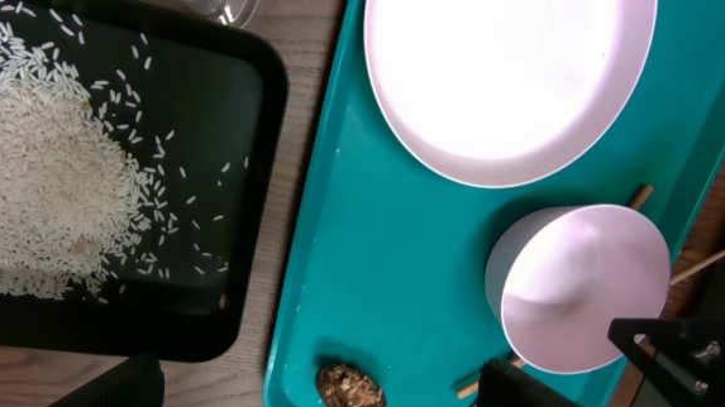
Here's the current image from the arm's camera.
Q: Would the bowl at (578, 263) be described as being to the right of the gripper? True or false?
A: True
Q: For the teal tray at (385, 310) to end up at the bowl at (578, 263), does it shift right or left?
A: Right
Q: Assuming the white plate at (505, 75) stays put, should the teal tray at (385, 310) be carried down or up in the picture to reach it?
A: Up
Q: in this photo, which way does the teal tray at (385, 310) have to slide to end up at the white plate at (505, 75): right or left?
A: Right
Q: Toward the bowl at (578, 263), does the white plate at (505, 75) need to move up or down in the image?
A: Down
